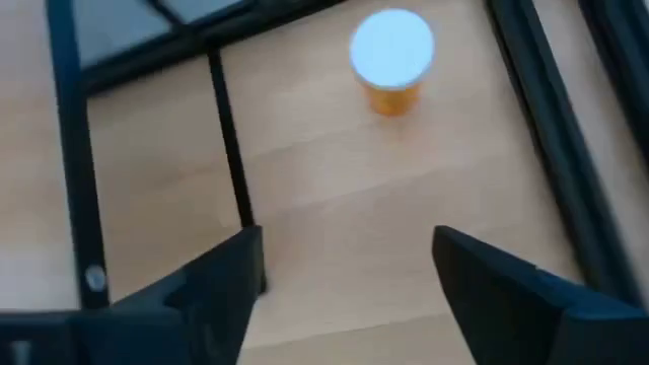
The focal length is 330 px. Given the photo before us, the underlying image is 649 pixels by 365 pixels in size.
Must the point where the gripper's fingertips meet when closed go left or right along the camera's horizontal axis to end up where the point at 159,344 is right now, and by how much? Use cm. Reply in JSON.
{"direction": "left", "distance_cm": 3.5}

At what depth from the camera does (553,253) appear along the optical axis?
0.694ft

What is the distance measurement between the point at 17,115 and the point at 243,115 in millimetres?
248

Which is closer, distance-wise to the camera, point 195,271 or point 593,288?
point 195,271

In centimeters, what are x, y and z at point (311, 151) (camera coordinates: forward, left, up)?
(25.5, 0.8, 2.2)

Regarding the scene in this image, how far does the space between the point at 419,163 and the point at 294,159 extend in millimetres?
93

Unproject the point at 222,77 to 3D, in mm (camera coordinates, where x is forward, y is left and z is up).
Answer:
(279, 85, 87)

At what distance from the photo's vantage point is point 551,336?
6.2 cm

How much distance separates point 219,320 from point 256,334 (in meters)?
0.21

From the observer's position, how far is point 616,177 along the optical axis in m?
0.21

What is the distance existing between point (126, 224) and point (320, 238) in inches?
6.99

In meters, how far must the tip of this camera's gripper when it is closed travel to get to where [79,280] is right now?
0.10

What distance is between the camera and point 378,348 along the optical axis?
23.1cm

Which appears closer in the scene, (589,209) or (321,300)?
(589,209)

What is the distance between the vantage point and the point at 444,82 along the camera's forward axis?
23.6 centimetres

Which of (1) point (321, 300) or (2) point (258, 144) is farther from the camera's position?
(2) point (258, 144)

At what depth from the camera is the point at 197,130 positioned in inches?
11.07

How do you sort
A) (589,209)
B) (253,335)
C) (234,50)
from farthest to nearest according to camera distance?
(234,50)
(253,335)
(589,209)

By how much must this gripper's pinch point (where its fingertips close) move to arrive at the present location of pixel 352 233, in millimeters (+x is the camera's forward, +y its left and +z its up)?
(133, -11, -21)

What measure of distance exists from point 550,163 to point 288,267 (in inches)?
7.54

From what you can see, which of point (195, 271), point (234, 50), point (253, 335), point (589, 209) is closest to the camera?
point (195, 271)

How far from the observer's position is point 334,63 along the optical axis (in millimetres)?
257

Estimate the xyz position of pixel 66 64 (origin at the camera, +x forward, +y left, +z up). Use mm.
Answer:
(133, 104, 47)

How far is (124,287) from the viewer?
0.28 metres

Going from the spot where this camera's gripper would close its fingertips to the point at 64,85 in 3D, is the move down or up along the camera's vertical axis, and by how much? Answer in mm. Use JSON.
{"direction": "up", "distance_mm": 56}

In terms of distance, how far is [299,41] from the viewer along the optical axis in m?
0.27

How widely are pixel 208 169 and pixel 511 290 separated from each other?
247mm
